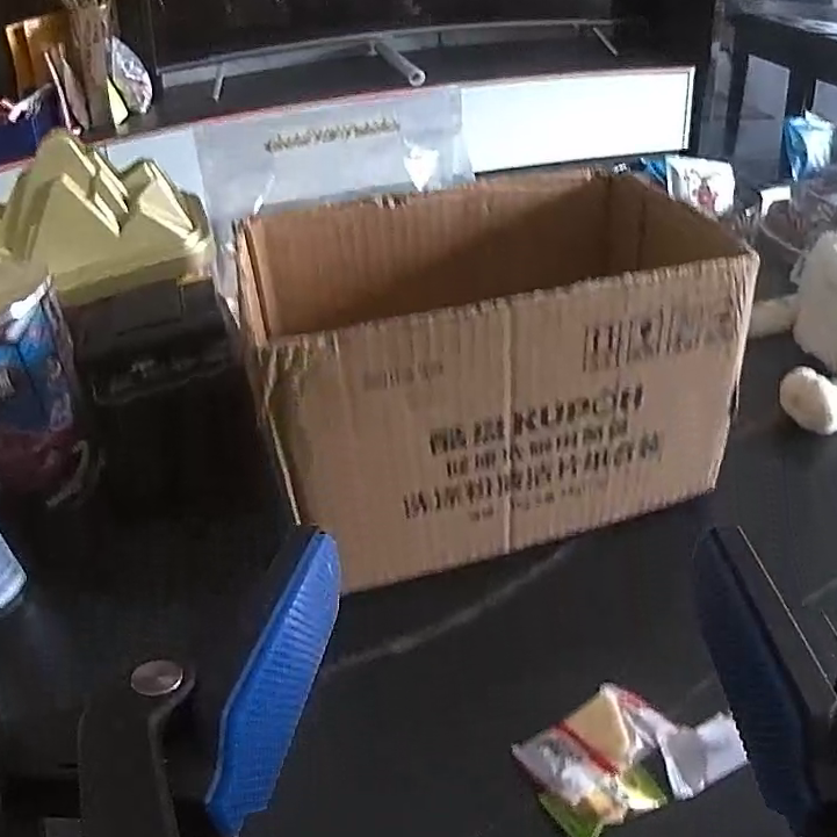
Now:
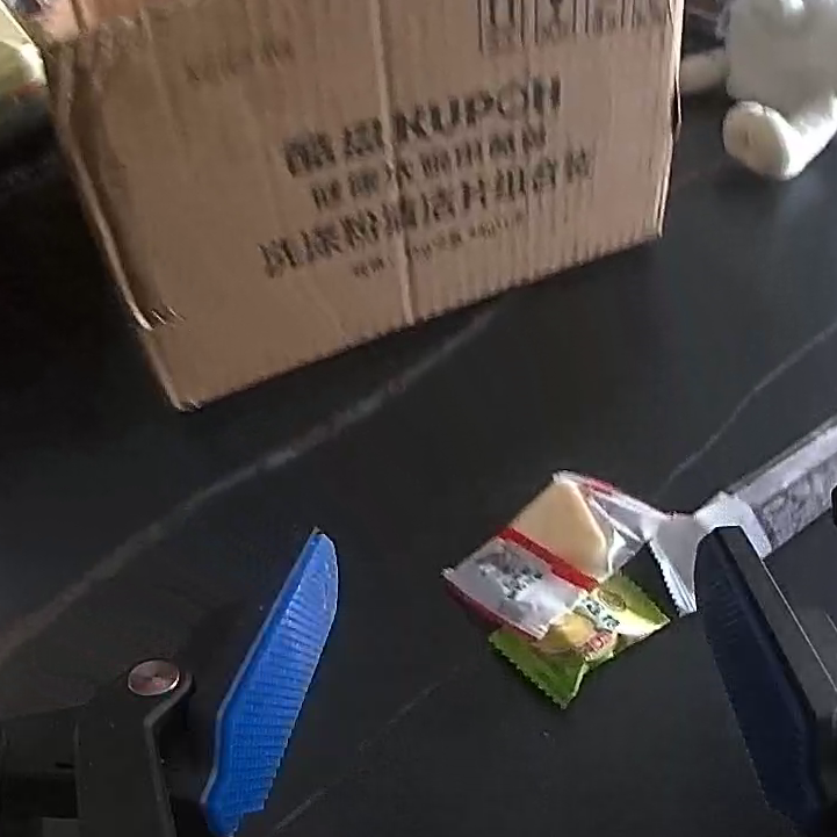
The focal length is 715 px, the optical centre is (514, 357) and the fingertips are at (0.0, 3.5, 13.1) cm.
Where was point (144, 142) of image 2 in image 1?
[326, 425]
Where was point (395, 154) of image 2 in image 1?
[511, 441]
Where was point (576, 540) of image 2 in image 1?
[608, 738]
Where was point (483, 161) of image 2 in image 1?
[577, 445]
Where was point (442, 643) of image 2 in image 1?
[500, 790]
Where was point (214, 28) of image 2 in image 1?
[386, 352]
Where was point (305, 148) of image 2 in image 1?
[445, 436]
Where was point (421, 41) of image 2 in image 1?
[540, 364]
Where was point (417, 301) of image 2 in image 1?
[514, 537]
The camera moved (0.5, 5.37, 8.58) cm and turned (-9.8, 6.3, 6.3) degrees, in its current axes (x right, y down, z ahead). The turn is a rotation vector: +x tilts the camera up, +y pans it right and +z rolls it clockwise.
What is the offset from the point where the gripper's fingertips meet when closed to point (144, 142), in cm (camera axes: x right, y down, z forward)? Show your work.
Match in image 1: (326, 425)
Lens distortion: too large to triangulate
Estimated depth ≈ 18.5 cm
Right of the camera ≈ -11.0 cm
Down from the camera ≈ -6.4 cm
Offset = (right, down, depth) - fingertips = (-11.0, -6.4, 18.5) - (0.0, 3.5, 13.1) = (-11.0, -9.9, 5.4) cm
Between the fingers? no
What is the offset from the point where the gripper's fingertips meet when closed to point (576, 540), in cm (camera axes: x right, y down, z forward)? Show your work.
Match in image 1: (608, 738)
Lens distortion: too large to triangulate
Estimated depth ≈ 20.8 cm
Right of the camera ≈ 1.8 cm
Down from the camera ≈ 5.5 cm
Offset = (right, down, depth) - fingertips = (1.8, 5.5, 20.8) - (0.0, 3.5, 13.1) = (1.8, 2.0, 7.7) cm
Between the fingers? no
